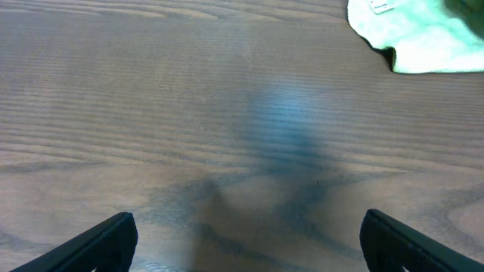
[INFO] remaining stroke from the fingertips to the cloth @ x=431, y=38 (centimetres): 22
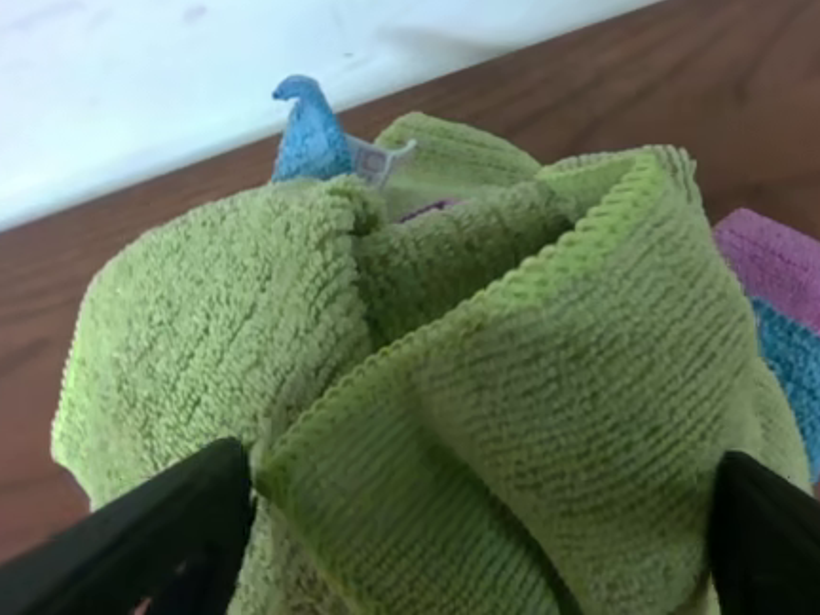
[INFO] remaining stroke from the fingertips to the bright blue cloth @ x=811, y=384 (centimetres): 4
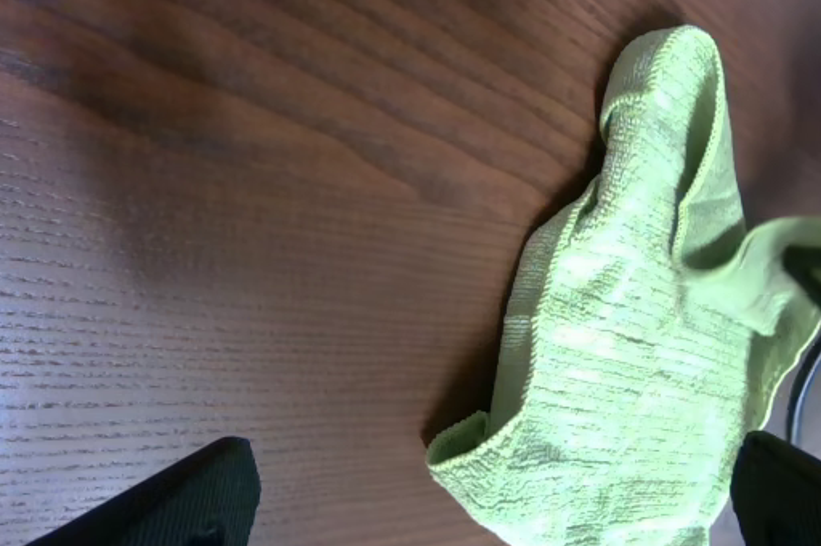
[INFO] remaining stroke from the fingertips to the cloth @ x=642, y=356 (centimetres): 17
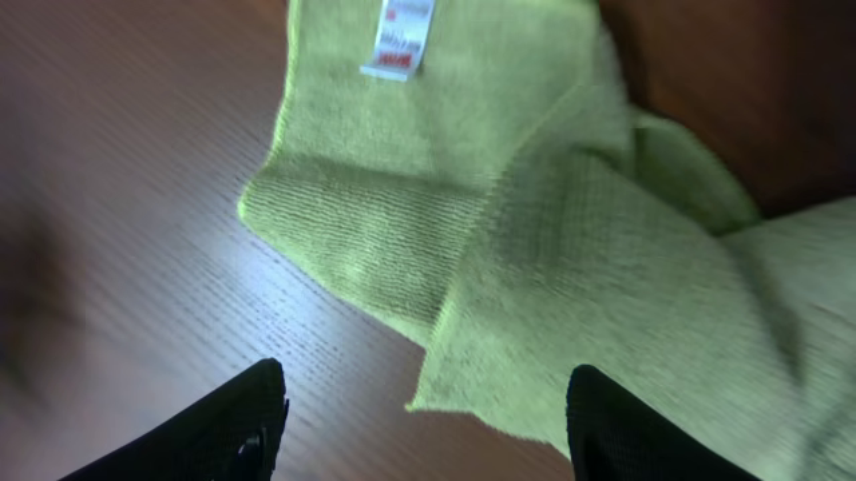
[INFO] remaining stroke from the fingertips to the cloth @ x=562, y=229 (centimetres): 7
